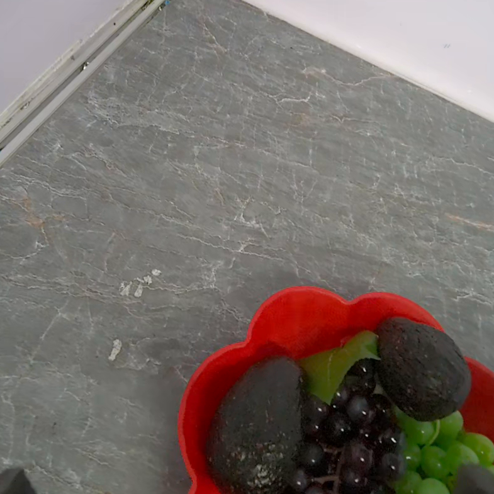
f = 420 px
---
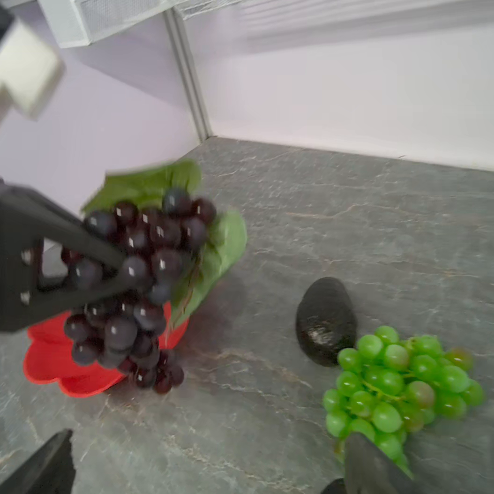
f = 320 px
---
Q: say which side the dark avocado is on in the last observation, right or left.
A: Right.
